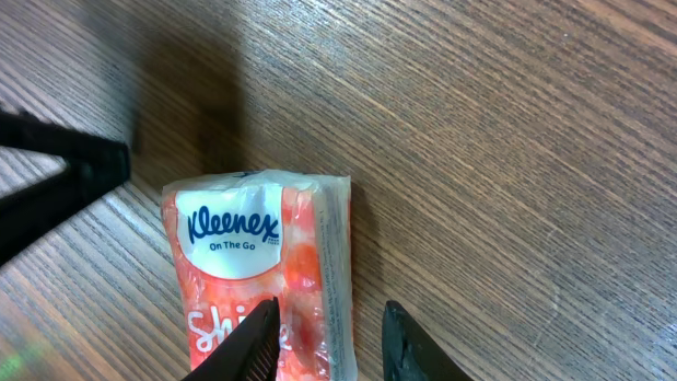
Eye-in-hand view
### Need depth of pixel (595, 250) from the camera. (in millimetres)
Approximately 97 mm

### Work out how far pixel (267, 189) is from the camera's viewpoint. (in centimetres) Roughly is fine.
Approximately 9 cm

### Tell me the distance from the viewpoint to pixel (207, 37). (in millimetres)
Approximately 116 mm

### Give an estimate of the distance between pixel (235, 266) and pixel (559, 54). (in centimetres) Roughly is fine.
Approximately 10 cm

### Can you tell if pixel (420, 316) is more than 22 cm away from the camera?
No

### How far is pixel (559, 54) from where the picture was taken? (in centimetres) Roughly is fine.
Approximately 9 cm

